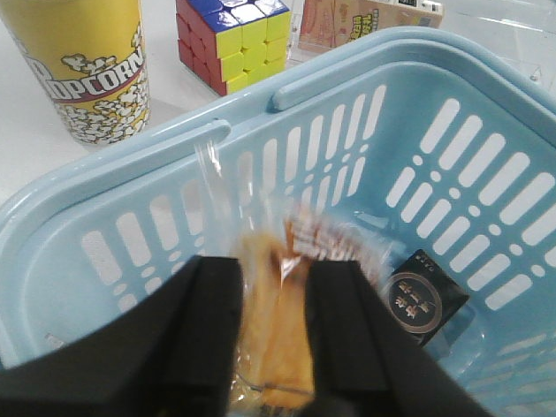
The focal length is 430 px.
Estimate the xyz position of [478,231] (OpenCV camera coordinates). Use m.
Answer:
(0.151, 0.017, 0.329)

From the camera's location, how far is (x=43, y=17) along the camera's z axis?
30.5 centimetres

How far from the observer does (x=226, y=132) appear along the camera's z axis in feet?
0.806

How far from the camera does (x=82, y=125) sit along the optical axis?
0.415 metres

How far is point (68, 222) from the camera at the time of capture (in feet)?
0.689

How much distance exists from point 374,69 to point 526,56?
0.423m

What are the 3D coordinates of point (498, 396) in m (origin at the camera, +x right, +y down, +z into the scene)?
(0.135, 0.115, 0.274)

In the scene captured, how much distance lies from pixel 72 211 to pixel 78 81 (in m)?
0.198

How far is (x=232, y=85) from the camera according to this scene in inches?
18.45

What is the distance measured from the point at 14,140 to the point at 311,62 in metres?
0.337

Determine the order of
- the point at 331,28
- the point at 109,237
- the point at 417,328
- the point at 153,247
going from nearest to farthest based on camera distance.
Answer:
1. the point at 109,237
2. the point at 153,247
3. the point at 417,328
4. the point at 331,28

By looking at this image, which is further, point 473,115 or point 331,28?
point 331,28

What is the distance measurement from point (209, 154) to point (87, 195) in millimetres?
68

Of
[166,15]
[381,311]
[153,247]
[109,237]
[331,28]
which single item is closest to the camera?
[381,311]

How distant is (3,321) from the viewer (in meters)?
0.164

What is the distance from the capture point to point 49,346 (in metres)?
0.195

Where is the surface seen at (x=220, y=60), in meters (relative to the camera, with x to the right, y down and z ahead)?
(-0.059, -0.152, 0.441)

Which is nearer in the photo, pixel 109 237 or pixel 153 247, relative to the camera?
pixel 109 237

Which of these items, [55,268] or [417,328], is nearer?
[55,268]

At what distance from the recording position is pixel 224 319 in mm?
92

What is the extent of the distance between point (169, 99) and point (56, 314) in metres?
0.325

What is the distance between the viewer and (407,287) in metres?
0.355

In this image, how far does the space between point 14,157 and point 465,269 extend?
0.429 meters
